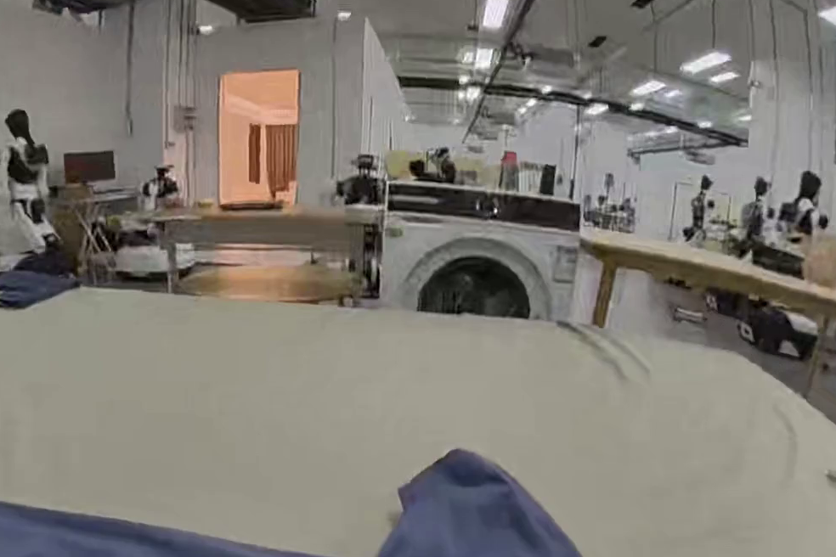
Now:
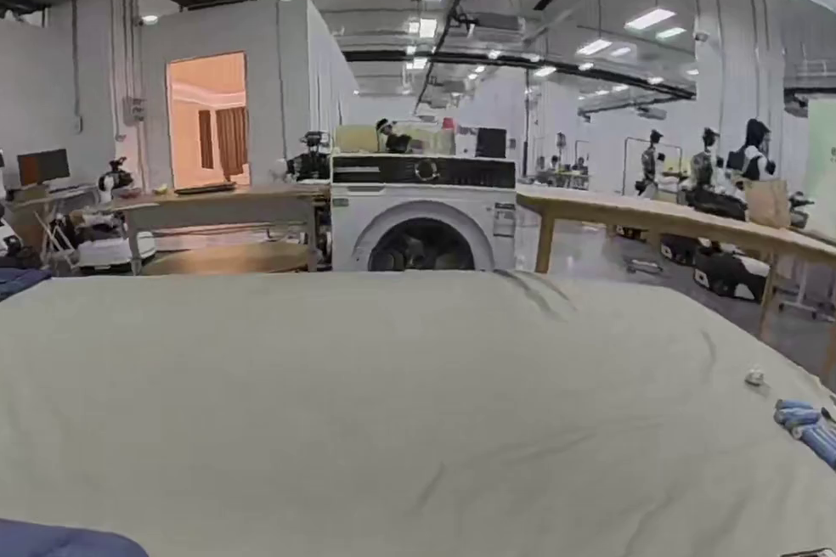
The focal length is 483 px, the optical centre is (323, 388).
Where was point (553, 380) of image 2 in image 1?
[637, 472]
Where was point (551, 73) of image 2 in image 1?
[603, 111]
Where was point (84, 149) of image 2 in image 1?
[132, 153]
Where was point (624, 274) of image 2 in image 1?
[672, 325]
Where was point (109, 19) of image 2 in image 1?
[165, 25]
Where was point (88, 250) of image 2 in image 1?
[127, 256]
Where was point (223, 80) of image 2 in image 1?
[276, 96]
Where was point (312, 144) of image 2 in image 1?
[363, 167]
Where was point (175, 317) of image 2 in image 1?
[206, 351]
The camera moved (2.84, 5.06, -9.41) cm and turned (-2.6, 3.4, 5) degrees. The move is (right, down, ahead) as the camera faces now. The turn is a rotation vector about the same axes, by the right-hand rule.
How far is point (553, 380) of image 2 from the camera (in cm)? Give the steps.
In image 1: (637, 472)
Lens distortion: too large to triangulate
Depth: about 56.2 cm
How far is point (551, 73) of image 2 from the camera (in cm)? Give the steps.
In image 1: (603, 111)
Lens distortion: too large to triangulate
Depth: about 607.2 cm
